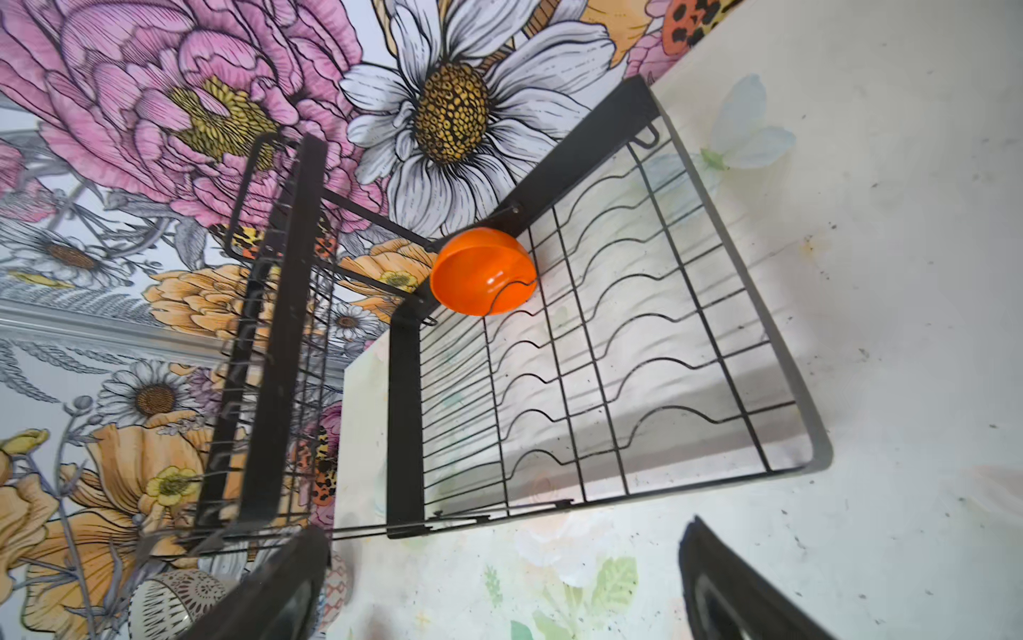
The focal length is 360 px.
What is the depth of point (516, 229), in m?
0.41
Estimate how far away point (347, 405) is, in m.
0.76
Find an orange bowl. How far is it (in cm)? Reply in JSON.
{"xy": [485, 272], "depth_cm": 40.4}
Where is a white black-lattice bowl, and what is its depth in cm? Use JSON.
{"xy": [176, 596], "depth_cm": 32.7}
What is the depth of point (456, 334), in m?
0.49
